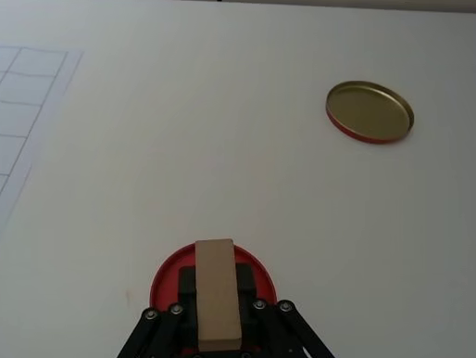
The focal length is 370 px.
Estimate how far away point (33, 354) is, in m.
0.20
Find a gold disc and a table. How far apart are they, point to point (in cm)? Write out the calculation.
Gold disc: at (370, 112), depth ≈ 29.2 cm
Table: at (189, 136), depth ≈ 27.0 cm
Difference in the image plane ≈ 14.7 cm
Depth difference = 29.2 - 27.0 = 2.2 cm
Straight-line distance = sqrt(difference in the image plane^2 + depth difference^2) = sqrt(14.7^2 + 2.2^2) = 14.9 cm
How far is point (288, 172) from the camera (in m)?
0.26
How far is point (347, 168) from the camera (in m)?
0.27
